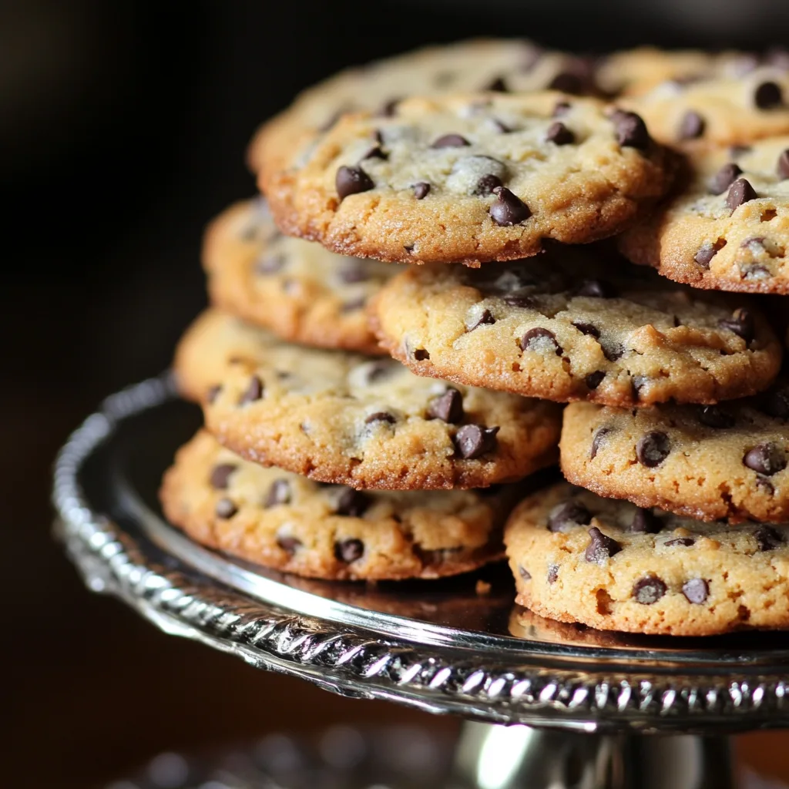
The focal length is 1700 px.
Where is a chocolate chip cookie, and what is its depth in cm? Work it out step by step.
Pixel: (471, 179)
Edges: (269, 195), (673, 160)
Span in the image = √((673 − 269)² + (195 − 160)²) = 406 px
Real span ≈ 7.6 cm
Distance from the camera = focal length × real span ÷ span in the image = 1700 × 7.6 ÷ 406 = 31.8 cm
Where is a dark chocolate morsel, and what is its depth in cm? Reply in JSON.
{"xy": [475, 441], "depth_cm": 31.5}
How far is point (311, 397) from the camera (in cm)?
33.3
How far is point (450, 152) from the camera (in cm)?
32.5
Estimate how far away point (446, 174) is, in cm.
32.0
